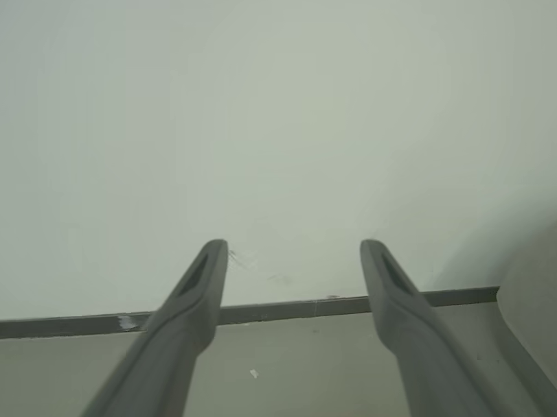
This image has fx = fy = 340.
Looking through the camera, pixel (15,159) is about 439 mm away.
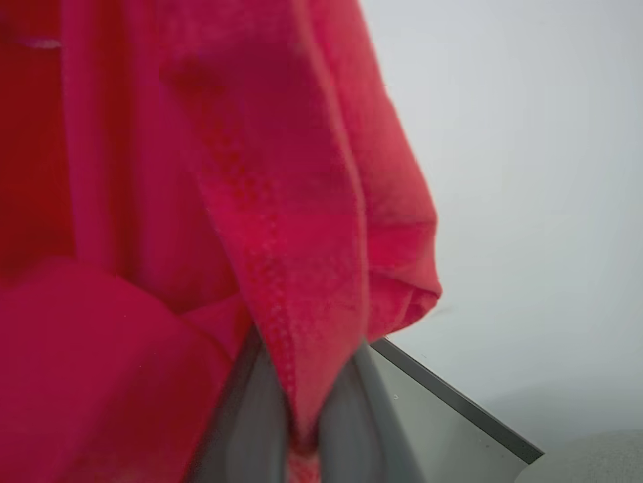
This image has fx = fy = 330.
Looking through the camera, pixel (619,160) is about 350 mm away.
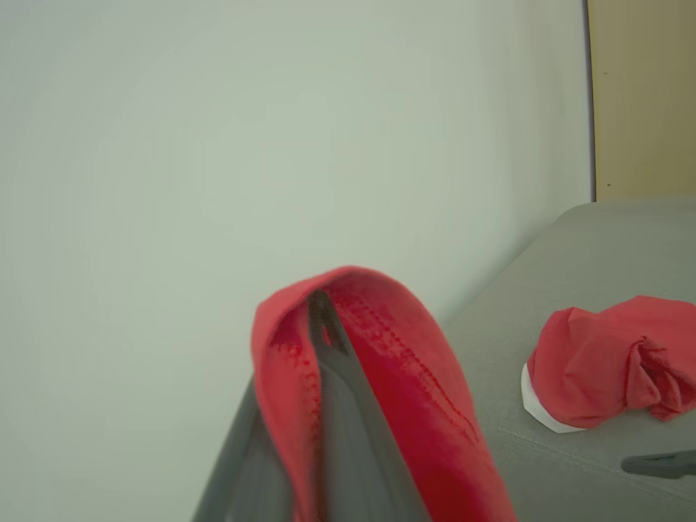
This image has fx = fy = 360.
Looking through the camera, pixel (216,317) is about 449 mm away.
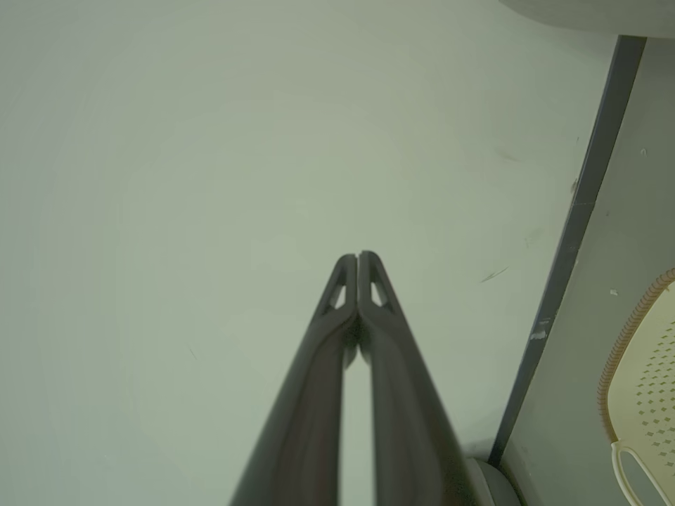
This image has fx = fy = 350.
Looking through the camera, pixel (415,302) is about 749 mm away.
